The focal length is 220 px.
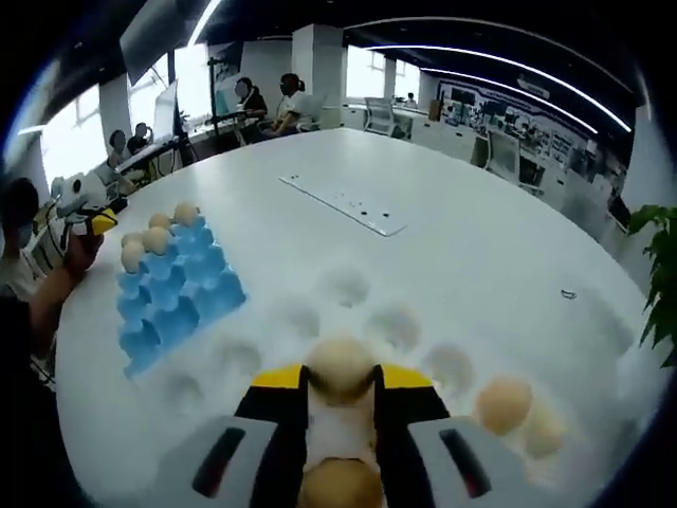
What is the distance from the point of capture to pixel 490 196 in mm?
430

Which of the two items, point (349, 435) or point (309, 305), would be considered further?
point (309, 305)

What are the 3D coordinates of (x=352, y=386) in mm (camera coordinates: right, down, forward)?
(5, 62, 99)

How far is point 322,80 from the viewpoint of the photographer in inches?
121.63

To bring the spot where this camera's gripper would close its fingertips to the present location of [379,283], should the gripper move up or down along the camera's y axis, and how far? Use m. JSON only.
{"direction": "up", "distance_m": 0.038}

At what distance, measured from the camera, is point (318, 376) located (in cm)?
10.2

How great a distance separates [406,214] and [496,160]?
72.19 inches

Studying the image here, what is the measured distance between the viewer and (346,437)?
94mm

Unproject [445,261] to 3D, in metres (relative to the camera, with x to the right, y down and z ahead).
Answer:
(0.127, -0.001, 0.252)

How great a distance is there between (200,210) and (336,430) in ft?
1.328

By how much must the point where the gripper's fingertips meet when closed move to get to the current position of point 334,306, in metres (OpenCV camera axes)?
(-0.017, -0.022, 0.039)

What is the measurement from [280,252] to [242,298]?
0.089 metres

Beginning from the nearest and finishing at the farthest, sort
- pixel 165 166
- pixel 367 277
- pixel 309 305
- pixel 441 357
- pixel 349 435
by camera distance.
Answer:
pixel 349 435, pixel 441 357, pixel 309 305, pixel 367 277, pixel 165 166

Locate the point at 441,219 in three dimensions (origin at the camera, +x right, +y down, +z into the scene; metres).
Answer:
(0.159, -0.069, 0.327)

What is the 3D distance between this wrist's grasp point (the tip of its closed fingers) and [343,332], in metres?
0.025

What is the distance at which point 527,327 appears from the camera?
17.5cm

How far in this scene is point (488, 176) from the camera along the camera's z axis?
559 millimetres

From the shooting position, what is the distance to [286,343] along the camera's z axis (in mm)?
140

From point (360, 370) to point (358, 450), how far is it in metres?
0.048

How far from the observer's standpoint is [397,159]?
56.6 centimetres

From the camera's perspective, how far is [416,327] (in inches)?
6.05

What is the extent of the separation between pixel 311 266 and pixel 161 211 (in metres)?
0.393

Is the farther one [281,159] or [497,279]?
[281,159]

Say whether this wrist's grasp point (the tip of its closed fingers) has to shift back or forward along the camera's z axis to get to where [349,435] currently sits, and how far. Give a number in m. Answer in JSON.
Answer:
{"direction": "back", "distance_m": 0.032}

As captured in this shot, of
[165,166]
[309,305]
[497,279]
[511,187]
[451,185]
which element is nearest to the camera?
[309,305]

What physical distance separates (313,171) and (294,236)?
24.4 cm

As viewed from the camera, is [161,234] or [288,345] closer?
[288,345]
